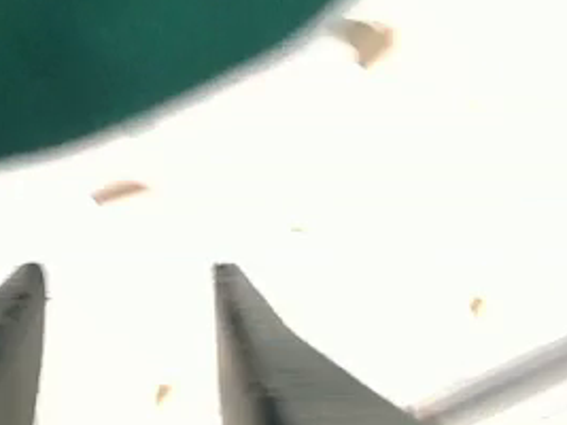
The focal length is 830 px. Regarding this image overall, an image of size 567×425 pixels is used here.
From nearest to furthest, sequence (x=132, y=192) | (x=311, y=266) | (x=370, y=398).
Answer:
1. (x=370, y=398)
2. (x=132, y=192)
3. (x=311, y=266)

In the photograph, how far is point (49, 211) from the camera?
0.193 m

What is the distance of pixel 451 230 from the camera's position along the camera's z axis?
0.263 meters

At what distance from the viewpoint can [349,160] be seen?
8.96 inches

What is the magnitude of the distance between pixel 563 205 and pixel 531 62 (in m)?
0.062

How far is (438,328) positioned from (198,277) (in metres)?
0.099

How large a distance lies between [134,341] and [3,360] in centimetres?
12.7

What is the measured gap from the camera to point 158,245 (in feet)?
0.702

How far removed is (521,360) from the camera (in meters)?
0.325

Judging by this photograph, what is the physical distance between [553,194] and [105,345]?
0.149 metres

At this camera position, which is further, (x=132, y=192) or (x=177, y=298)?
(x=177, y=298)

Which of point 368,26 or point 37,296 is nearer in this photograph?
point 37,296

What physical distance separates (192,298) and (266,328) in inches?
4.70

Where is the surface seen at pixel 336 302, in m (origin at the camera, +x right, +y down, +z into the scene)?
(0.015, 0.027, 0.259)

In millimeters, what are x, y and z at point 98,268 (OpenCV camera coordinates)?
(-47, 14, 209)

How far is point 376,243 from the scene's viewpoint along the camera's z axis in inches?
9.90

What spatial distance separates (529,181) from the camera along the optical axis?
0.268 meters

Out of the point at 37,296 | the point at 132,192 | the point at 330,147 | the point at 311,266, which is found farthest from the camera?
the point at 311,266

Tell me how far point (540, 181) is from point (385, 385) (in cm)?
8.6

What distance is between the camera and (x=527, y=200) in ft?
0.892

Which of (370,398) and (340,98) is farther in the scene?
(340,98)

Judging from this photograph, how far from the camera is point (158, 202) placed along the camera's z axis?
0.206 meters

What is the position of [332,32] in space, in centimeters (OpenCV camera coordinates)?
(1.2, -4.4, 20.1)
